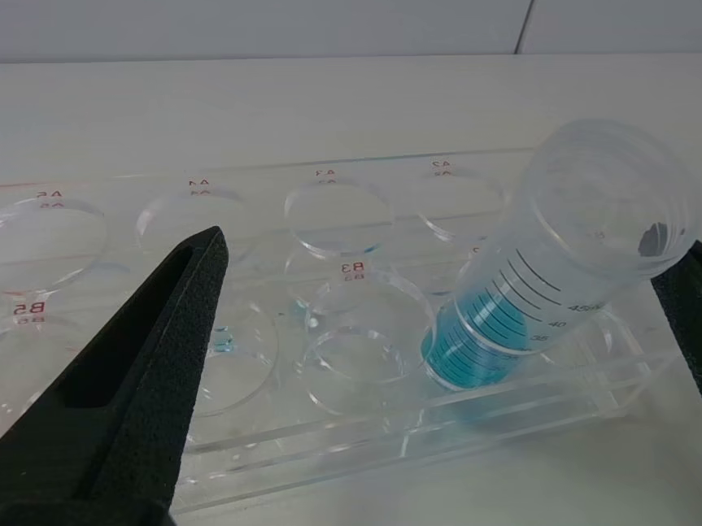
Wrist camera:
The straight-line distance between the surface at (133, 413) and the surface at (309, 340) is 13.0 cm.
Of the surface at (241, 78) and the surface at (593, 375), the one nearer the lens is the surface at (593, 375).
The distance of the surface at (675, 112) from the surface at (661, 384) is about 22.6 cm.
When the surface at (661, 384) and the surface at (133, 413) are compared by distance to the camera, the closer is the surface at (133, 413).
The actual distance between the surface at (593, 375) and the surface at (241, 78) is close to 25.3 cm.
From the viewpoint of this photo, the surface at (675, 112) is 34.3 cm away.
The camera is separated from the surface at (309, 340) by 20.5 cm.
